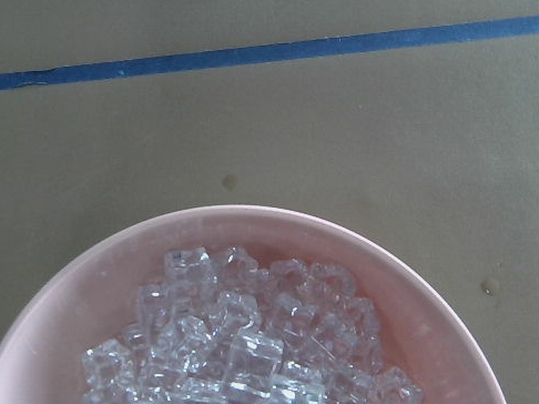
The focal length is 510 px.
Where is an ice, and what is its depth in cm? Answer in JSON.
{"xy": [254, 354], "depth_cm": 23.9}
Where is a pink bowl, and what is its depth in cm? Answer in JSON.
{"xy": [32, 387], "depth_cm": 21.8}
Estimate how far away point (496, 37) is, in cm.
29.2
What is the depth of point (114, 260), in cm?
20.9
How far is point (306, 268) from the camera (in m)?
0.24
